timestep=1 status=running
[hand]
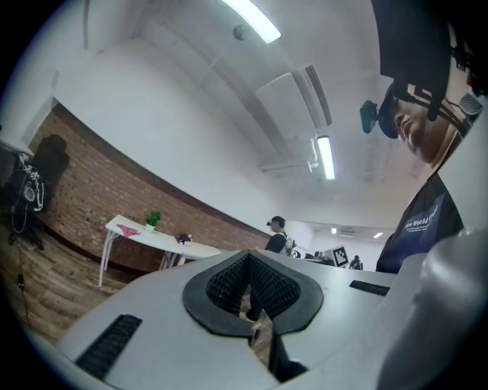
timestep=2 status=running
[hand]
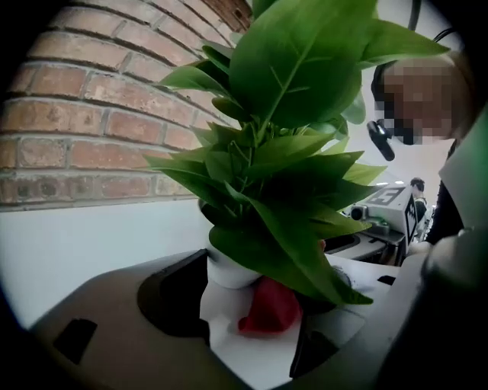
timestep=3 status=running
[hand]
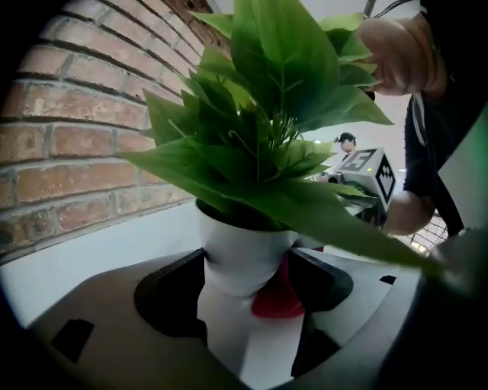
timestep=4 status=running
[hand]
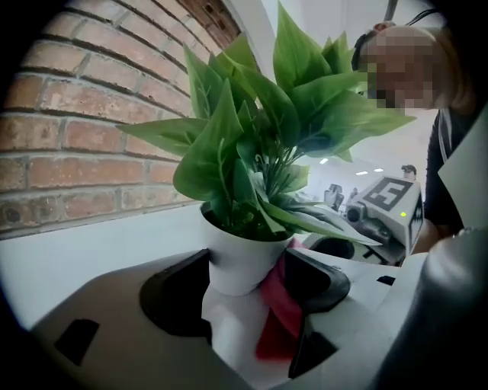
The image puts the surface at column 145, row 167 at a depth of twenty centimetres.
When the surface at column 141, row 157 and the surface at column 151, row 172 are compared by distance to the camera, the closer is the surface at column 141, row 157.
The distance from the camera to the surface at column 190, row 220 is twenty-eight centimetres.
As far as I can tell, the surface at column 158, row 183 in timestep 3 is twenty-eight centimetres from the camera.
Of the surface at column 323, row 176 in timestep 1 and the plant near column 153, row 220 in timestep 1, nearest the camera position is the plant near column 153, row 220 in timestep 1.
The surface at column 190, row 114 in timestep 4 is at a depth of twenty-six centimetres.
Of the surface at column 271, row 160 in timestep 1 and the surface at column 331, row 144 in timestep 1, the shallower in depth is the surface at column 331, row 144 in timestep 1.
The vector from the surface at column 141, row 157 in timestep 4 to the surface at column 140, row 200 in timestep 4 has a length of ten centimetres.
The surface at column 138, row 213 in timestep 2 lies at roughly nineteen centimetres from the camera.
